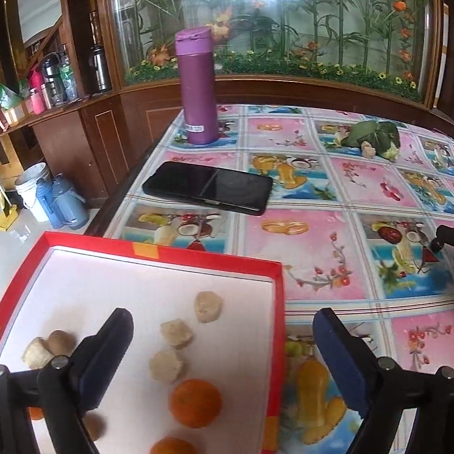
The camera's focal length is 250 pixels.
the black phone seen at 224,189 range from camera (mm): 317
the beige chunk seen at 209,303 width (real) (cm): 2
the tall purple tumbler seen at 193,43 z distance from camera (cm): 30
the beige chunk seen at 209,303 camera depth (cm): 20
